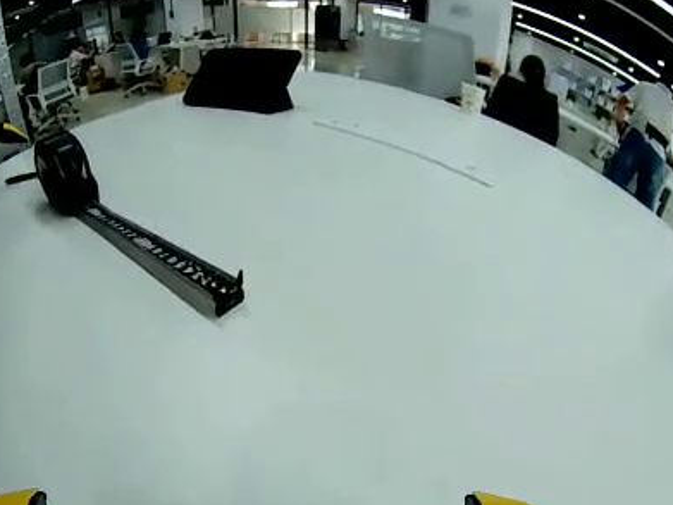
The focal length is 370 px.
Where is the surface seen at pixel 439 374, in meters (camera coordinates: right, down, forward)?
(0.065, 0.070, 0.206)

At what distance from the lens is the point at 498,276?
29.6cm

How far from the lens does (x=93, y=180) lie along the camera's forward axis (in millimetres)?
315

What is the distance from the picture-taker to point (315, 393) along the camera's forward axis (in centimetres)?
18.4

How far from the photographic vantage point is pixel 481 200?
16.13 inches

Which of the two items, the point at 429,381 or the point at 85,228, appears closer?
the point at 429,381

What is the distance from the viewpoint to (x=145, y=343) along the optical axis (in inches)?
7.57

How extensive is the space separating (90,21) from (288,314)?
577.7 centimetres

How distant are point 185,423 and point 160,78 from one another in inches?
175.38

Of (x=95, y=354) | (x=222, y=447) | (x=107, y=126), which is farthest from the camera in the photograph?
(x=107, y=126)

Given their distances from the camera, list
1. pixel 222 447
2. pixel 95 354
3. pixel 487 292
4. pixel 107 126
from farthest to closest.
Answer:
pixel 107 126 → pixel 487 292 → pixel 95 354 → pixel 222 447

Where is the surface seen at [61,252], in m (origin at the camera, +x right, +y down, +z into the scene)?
(-0.238, -0.010, 0.254)

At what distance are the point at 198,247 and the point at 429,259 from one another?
7.34 inches

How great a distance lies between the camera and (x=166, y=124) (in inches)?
20.97

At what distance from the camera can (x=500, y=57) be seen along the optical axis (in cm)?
363.1

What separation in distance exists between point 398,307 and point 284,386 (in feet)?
0.327

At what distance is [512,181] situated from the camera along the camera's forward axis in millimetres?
489

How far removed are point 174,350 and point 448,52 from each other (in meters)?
1.371

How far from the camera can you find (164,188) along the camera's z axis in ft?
1.135

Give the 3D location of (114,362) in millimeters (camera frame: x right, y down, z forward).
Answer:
(-129, 62, 177)

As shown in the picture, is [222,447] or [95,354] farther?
[95,354]

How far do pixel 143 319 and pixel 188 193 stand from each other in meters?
0.168
